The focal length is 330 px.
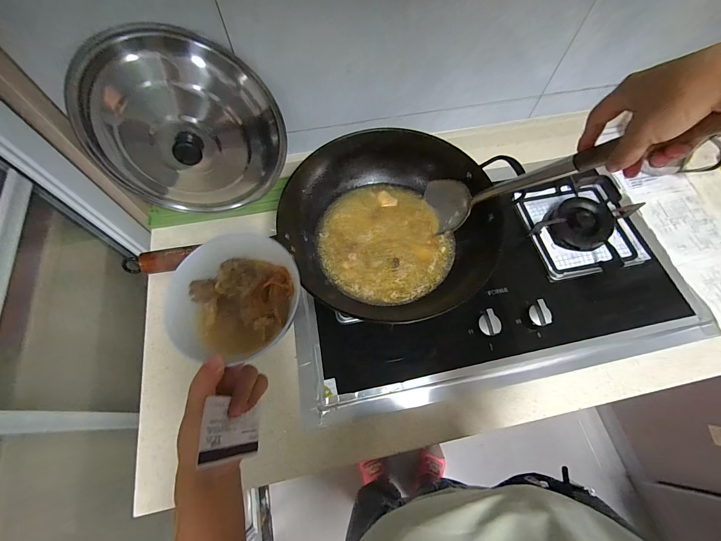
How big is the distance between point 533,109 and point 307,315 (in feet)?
2.220

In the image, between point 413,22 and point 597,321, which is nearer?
point 413,22

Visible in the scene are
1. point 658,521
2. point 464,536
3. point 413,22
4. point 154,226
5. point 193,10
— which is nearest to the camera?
point 464,536

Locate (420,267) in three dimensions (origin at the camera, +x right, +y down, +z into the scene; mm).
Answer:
(103, -4, 554)

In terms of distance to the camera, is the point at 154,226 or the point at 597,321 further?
the point at 154,226

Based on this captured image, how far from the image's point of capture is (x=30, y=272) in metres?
0.481

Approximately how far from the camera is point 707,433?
877mm

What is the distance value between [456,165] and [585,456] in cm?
123.1

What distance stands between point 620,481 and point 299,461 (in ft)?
4.167

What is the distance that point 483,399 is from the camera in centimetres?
54.8

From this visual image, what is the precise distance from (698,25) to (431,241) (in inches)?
25.10

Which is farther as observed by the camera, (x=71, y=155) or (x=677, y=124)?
(x=71, y=155)

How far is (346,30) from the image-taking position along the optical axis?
1.677ft

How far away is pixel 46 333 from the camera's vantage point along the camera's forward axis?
0.484 metres

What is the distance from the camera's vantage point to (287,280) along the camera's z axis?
323mm

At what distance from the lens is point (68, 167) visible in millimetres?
547

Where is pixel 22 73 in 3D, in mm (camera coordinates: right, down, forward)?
(-489, -284, 471)

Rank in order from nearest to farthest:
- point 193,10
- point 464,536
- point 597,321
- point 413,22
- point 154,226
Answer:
point 464,536
point 193,10
point 413,22
point 597,321
point 154,226

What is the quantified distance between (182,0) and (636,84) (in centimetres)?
54.4

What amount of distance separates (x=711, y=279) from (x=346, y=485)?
46.12 inches

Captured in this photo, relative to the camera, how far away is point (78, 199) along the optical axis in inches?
21.87

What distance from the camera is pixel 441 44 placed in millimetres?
589

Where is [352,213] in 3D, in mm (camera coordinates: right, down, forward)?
(-15, -106, 602)
